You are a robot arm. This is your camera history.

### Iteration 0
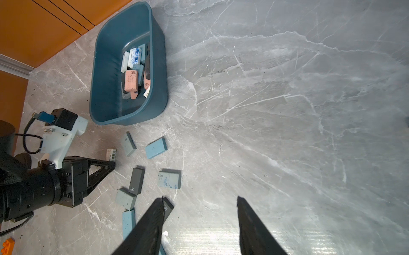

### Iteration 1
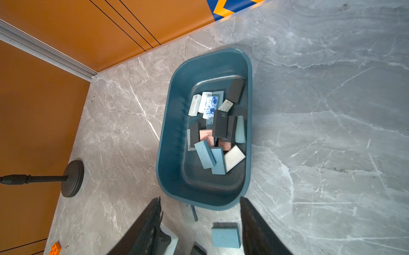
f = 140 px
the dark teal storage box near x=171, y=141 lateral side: Left
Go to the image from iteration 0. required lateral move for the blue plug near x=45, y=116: Left
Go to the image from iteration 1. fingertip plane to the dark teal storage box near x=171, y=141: 18 centimeters
